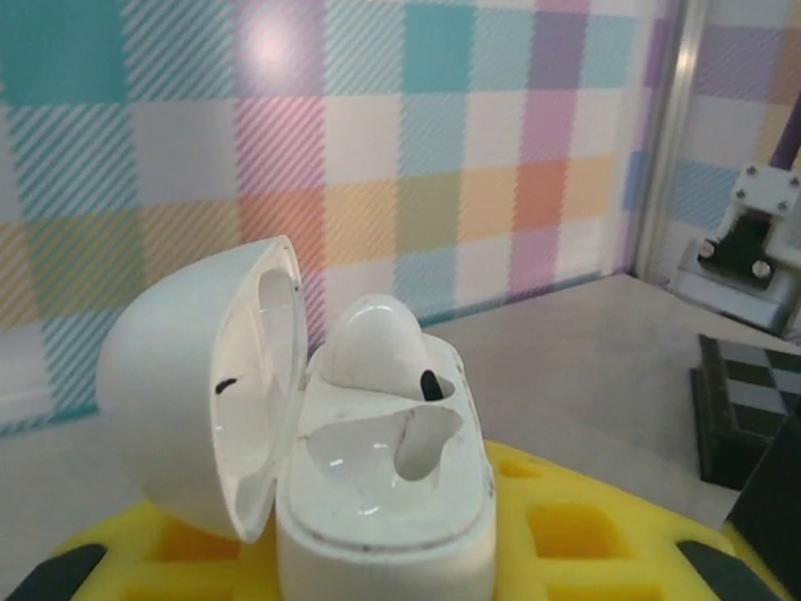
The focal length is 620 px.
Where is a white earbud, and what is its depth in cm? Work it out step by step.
Pixel: (377, 352)
Opposite edges: (379, 390), (395, 300)
Apparent size = √((395 − 379)² + (390 − 300)²) = 91 px
True size ≈ 1.1 cm
Distance from the camera = focal length × true size / apparent size = 620 × 1.1 / 91 = 7.5 cm
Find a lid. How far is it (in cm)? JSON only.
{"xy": [201, 363], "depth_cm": 5.2}
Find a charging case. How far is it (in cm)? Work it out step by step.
Pixel: (232, 429)
Opposite edges: (144, 292), (493, 582)
Apparent size = √((493 − 144)² + (582 − 292)²) = 454 px
True size ≈ 4.2 cm
Distance from the camera = focal length × true size / apparent size = 620 × 4.2 / 454 = 5.7 cm
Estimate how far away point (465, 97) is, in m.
0.677
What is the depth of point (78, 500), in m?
0.428
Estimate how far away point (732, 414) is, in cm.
48.9
